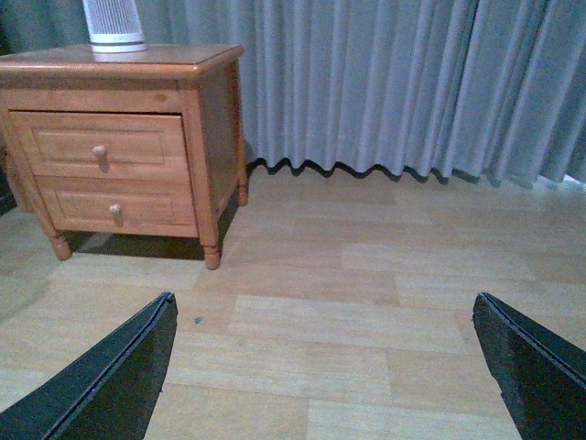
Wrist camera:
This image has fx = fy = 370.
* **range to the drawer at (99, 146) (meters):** 0.774
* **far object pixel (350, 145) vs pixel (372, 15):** pixel (350, 145)
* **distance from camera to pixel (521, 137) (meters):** 1.212
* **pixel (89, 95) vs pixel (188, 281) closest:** pixel (89, 95)
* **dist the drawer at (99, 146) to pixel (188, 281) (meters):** 0.375
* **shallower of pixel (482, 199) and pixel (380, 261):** pixel (380, 261)
